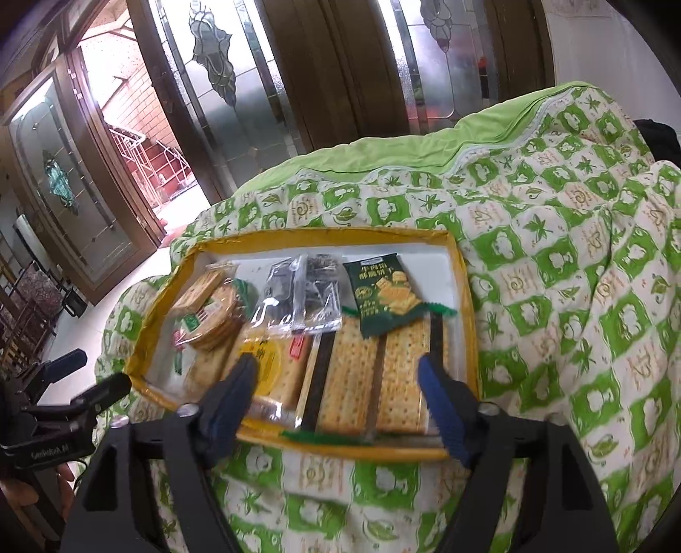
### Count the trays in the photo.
There is one tray.

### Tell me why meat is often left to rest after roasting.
Resting lets the juices settle back through the meat, so less runs out when it is cut.

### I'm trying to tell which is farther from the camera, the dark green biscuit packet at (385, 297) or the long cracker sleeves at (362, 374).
My answer is the dark green biscuit packet.

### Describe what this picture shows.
A yellow-rimmed tray of packaged crackers and snacks sits on a green-and-white patterned cloth, with black gripper parts in the foreground and glass-paneled doors behind.

